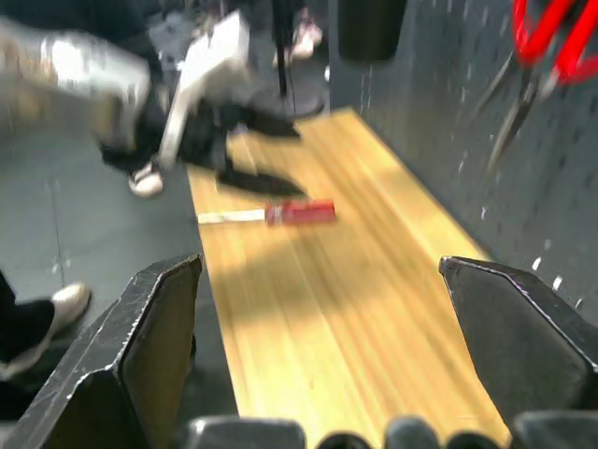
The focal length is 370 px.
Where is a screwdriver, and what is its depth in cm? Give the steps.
Pixel: (291, 212)
Opposite edges: (197, 216), (334, 210)
Size in the image = sqrt((334 - 197)^2 + (216 - 210)^2) = 137 px
Actual size ≈ 16.9 cm
Distance from the camera = focal length * actual size / size in the image = 370 * 16.9 / 137 = 45.6 cm
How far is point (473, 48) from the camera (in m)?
0.322
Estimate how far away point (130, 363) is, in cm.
6.0
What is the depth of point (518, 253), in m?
0.340
